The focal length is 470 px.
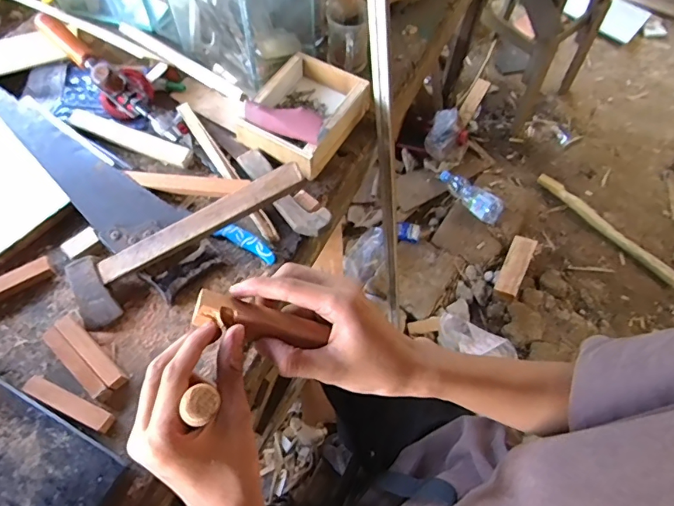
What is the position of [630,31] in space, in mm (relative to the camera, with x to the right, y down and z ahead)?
(1402, -1056, 2235)

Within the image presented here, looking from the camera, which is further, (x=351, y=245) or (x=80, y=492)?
(x=351, y=245)

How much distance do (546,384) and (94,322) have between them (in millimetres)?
493

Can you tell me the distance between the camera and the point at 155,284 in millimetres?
564

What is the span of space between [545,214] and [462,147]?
365 mm

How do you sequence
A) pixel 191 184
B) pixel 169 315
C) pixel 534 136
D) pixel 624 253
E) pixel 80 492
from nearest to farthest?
1. pixel 80 492
2. pixel 169 315
3. pixel 191 184
4. pixel 624 253
5. pixel 534 136

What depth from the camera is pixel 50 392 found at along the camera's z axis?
0.503m

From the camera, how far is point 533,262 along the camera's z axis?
1.522 meters

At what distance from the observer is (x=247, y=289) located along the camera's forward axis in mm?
340

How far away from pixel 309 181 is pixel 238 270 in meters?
0.169

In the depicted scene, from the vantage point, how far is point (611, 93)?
196.2 centimetres

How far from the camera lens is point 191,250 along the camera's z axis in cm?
60.3

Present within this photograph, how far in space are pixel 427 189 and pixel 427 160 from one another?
11.5 cm

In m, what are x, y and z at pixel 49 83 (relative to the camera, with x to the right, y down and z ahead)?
(-0.450, -0.265, 0.732)

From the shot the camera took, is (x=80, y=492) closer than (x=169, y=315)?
Yes

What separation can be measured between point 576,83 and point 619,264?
83.6cm

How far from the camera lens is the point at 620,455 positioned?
27.9 centimetres

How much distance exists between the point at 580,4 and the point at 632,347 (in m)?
2.284

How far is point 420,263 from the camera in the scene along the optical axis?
4.708 ft

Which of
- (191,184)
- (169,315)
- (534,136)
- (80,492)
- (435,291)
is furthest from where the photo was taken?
(534,136)

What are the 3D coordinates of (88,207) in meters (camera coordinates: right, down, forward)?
(-0.325, -0.059, 0.613)

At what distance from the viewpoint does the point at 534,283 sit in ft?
4.705

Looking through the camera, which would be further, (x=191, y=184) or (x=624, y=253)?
(x=624, y=253)
